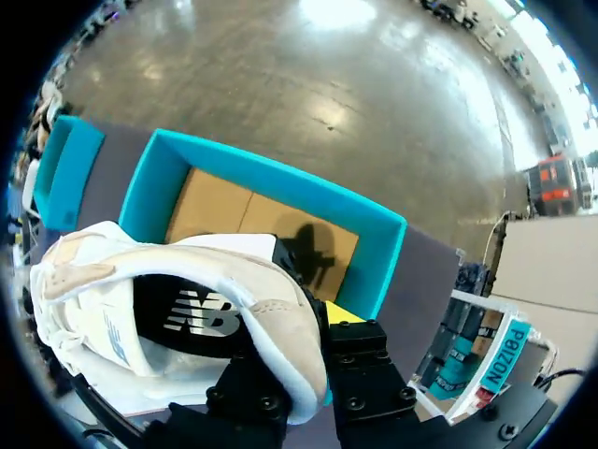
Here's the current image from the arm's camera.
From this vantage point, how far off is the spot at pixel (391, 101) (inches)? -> 51.9
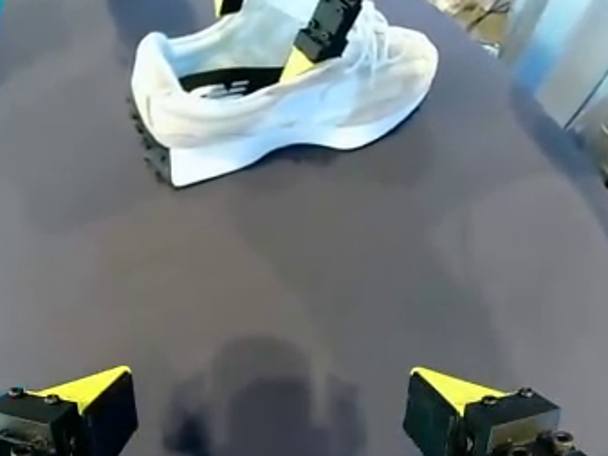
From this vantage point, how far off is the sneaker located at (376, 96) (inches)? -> 12.2
